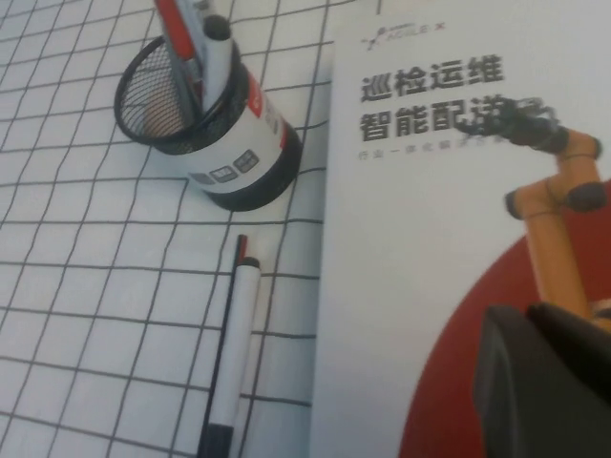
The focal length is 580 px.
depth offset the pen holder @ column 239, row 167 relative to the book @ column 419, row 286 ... 9.6 centimetres
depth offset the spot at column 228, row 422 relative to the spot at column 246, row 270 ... -30.7 centimetres
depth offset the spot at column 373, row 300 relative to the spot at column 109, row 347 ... -13.4 centimetres
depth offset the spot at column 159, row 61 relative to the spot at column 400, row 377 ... 12.1 centimetres
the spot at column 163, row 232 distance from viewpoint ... 45.5 centimetres
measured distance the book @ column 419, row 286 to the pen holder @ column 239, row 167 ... 15.4 centimetres
